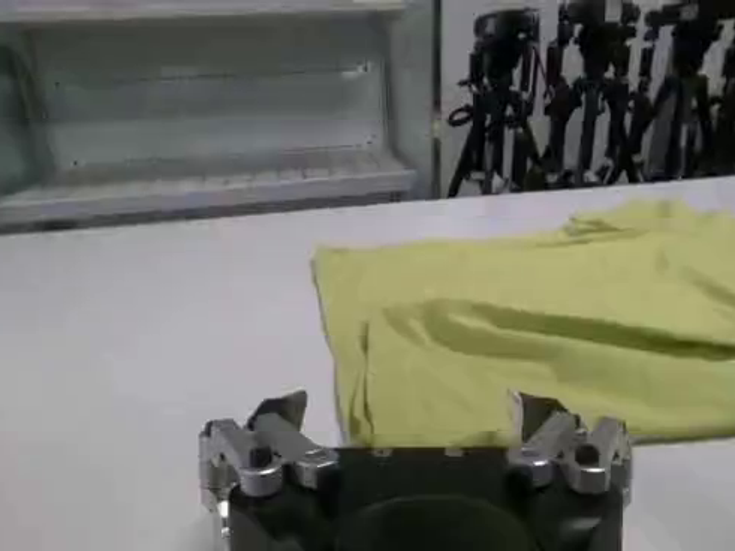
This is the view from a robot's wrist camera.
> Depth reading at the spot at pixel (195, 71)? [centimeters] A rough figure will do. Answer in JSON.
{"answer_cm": 130}
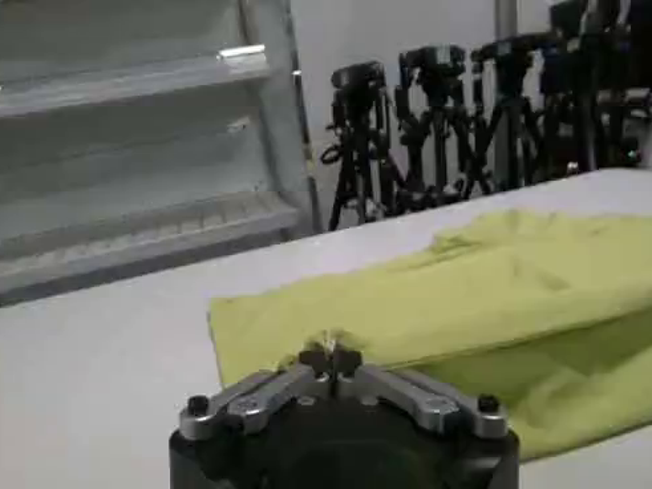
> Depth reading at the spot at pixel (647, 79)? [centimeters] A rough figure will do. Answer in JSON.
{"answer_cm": 161}
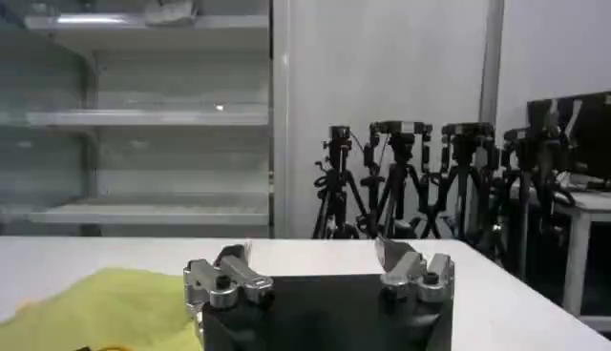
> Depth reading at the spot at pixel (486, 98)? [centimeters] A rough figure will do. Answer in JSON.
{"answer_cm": 169}
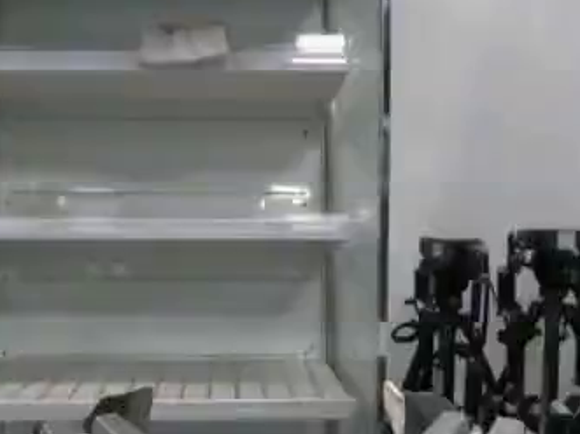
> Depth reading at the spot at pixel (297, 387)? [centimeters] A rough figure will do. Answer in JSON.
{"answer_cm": 124}
